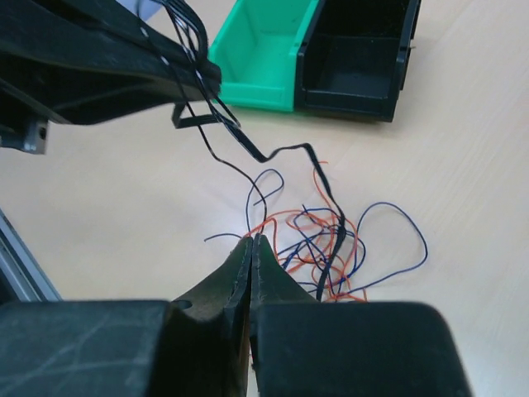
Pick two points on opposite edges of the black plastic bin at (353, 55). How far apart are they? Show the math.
Real size ~ 12.0 cm
Edges: (301, 46), (406, 62)
Size in the image = sqrt((406 - 301)**2 + (62 - 46)**2) = 106 px
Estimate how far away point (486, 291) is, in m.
0.29
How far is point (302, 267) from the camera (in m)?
0.34
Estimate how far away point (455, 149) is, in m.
0.36
